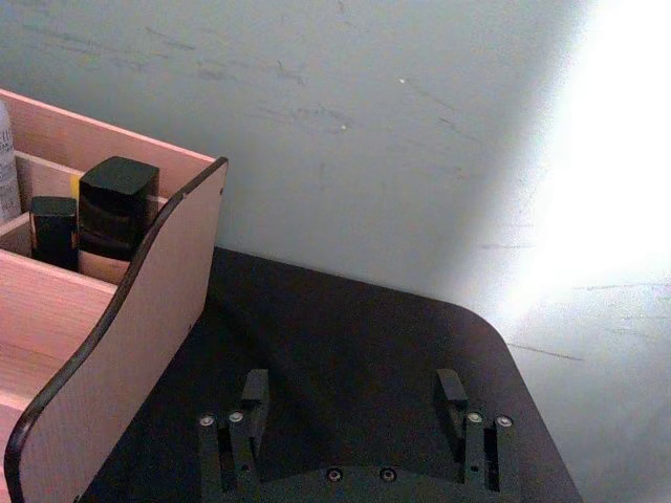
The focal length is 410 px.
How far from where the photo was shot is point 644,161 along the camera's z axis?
0.39m

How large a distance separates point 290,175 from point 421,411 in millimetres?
240

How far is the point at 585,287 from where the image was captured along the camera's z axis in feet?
1.53

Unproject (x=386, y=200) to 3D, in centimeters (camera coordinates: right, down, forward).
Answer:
(5.3, -5.1, 41.0)

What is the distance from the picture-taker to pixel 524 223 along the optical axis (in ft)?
1.39

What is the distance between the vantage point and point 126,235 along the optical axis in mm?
208

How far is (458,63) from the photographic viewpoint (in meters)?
0.34

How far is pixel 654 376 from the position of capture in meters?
0.54

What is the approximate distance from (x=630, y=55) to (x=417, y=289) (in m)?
0.29

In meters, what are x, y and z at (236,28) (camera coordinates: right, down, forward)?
(-0.078, -0.180, 0.330)

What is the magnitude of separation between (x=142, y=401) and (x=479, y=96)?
35.3 cm

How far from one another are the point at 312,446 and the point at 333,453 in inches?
0.60

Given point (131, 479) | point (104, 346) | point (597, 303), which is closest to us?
point (104, 346)

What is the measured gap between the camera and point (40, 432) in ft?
0.50

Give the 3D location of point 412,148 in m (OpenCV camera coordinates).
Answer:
(0.074, -0.096, 0.381)

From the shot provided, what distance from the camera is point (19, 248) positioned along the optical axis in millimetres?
225

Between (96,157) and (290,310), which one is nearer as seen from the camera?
(96,157)

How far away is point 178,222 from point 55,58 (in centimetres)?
24.0

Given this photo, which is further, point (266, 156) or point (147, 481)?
point (266, 156)

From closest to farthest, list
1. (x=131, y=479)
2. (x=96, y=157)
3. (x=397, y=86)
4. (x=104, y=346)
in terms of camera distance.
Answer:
(x=104, y=346), (x=131, y=479), (x=96, y=157), (x=397, y=86)

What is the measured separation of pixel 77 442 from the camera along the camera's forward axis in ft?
0.61

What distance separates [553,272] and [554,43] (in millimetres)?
238

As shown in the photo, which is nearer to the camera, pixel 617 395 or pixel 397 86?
pixel 397 86
